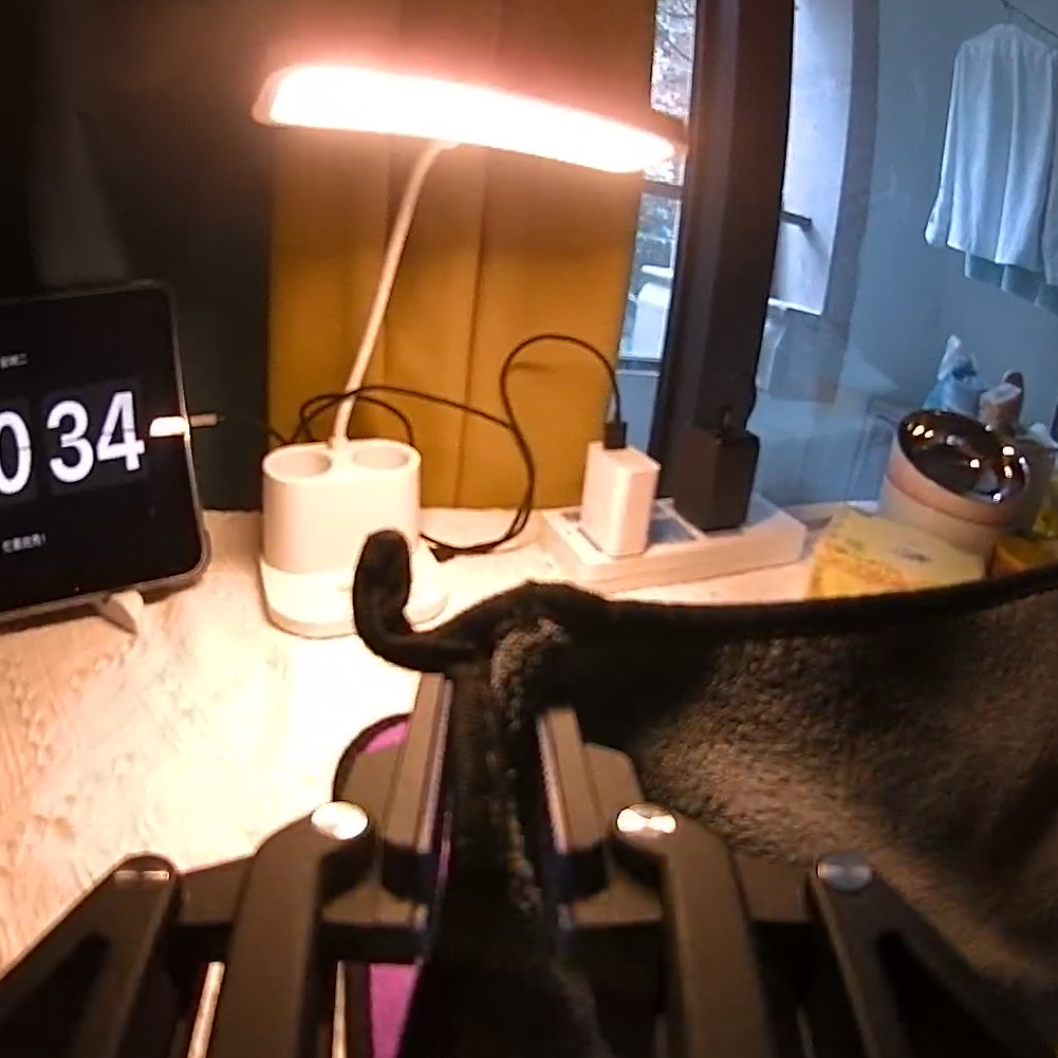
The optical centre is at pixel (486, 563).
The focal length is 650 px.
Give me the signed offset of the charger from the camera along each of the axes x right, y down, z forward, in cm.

(7.8, -3.5, 36.3)

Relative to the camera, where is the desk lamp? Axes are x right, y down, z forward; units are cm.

(-7.9, -2.6, 34.9)

